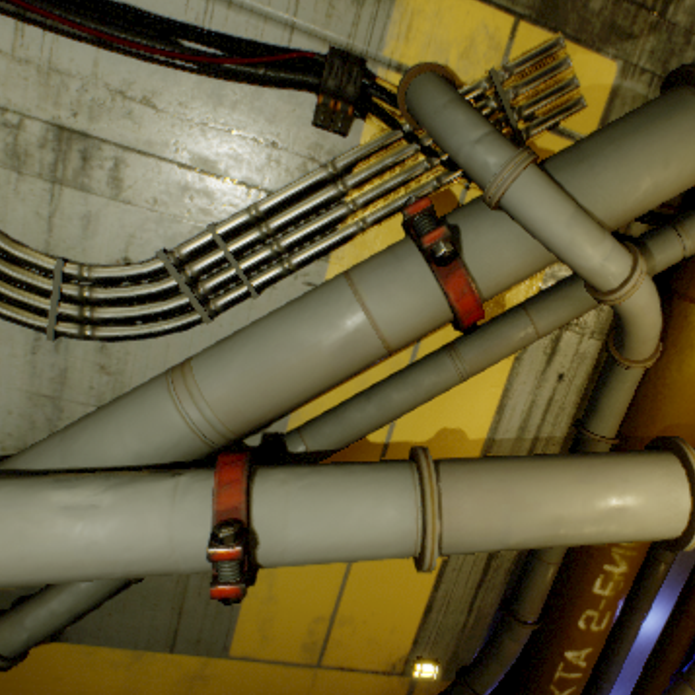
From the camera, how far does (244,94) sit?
354 cm

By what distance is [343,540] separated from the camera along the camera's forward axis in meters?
2.90

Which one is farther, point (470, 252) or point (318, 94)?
point (318, 94)

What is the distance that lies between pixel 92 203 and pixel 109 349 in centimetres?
80

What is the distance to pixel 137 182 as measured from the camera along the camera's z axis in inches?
143

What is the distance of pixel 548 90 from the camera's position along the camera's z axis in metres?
3.51

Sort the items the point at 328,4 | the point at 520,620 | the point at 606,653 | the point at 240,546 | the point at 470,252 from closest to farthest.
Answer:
the point at 240,546
the point at 470,252
the point at 328,4
the point at 520,620
the point at 606,653

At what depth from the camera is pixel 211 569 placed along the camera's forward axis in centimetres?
297

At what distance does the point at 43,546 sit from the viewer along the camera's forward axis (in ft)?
9.33

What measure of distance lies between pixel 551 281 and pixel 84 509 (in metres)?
2.86

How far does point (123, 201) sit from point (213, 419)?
132 cm

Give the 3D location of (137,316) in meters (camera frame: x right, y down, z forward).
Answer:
(-1.14, -0.15, 3.75)

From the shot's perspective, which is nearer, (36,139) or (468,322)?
(468,322)

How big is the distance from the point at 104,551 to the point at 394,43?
115 inches

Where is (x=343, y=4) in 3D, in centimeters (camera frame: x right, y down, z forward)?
(1, -175, 344)

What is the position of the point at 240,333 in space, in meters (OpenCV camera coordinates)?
(-0.52, -0.05, 3.31)

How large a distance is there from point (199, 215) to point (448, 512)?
6.98ft

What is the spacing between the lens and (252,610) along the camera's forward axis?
4.41m

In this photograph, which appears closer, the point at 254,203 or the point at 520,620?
the point at 254,203

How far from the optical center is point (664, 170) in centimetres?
299

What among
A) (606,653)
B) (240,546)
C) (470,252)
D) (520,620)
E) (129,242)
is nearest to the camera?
(240,546)

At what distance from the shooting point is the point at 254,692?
15.1 ft

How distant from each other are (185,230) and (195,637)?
9.13 ft
